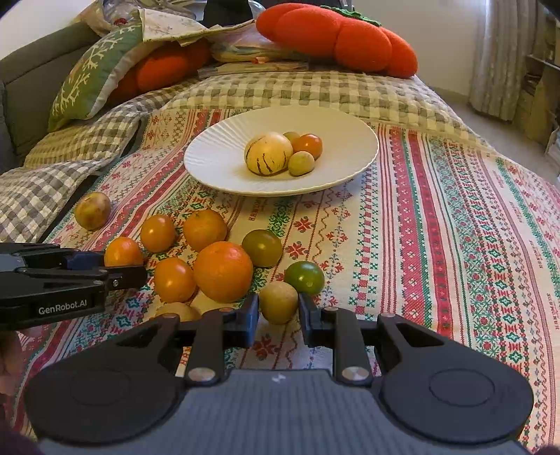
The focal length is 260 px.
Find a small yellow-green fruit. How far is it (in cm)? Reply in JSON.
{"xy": [302, 161], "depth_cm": 26.2}
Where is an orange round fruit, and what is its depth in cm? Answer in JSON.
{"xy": [222, 269], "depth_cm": 17.0}
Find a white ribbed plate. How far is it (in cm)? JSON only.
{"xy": [214, 161], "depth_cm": 28.0}
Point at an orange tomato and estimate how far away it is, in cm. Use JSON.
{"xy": [174, 278], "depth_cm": 17.6}
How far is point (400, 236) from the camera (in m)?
0.219
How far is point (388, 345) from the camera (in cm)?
7.3
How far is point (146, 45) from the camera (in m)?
0.423
